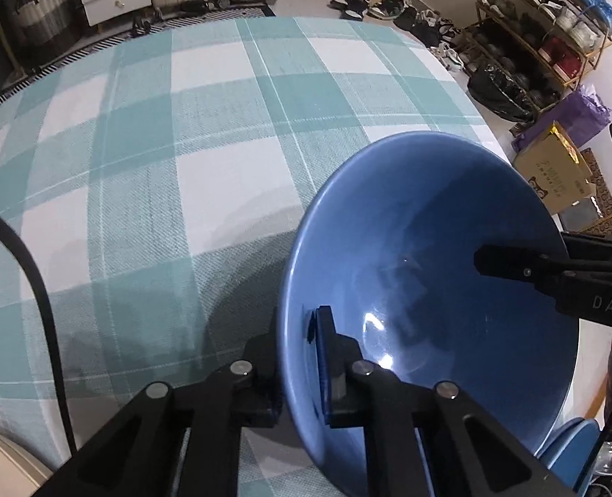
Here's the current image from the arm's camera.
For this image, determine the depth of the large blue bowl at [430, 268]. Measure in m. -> 0.159 meters
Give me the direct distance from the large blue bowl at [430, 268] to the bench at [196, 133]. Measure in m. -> 0.188 meters
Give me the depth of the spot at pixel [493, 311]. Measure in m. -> 0.144 meters
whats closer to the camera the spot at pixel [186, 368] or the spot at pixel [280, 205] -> the spot at pixel [186, 368]
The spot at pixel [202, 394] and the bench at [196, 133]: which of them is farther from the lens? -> the bench at [196, 133]
